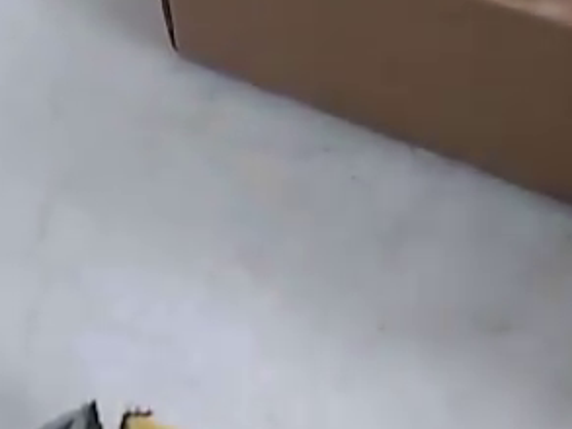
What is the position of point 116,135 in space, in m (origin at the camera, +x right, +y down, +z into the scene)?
(-0.034, -0.016, 0.178)

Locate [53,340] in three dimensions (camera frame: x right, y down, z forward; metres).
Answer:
(-0.043, 0.024, 0.161)

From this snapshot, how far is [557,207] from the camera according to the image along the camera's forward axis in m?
0.174

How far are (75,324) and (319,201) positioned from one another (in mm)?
53

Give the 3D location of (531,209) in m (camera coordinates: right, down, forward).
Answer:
(0.045, -0.001, 0.174)

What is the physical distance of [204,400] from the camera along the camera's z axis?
15.7cm

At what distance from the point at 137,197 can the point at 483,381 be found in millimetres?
73

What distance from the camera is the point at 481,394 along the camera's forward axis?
0.525 feet

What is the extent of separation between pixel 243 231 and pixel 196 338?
2.3 cm

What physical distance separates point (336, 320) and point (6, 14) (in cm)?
9.8

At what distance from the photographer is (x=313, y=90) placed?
0.555 feet

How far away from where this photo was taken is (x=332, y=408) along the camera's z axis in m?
0.158

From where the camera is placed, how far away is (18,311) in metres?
0.163

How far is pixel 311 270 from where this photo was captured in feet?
0.551

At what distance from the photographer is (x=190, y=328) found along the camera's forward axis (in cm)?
16.3

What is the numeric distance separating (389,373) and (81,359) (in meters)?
0.056

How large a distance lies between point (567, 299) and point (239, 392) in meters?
0.061

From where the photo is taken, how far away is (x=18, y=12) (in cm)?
18.9
